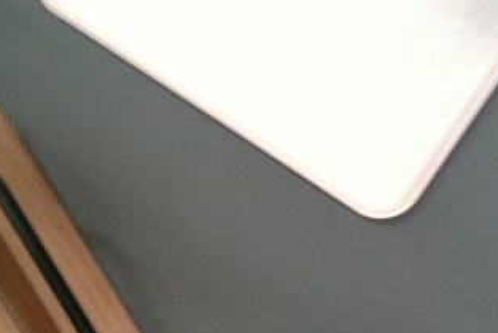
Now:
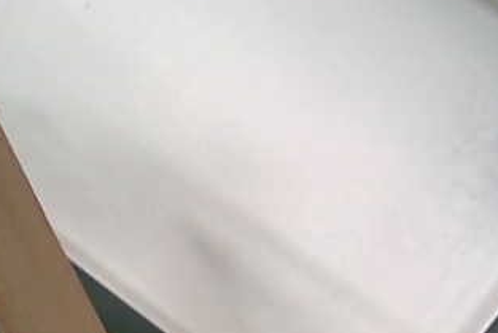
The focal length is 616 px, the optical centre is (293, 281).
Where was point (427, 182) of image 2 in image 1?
[431, 8]
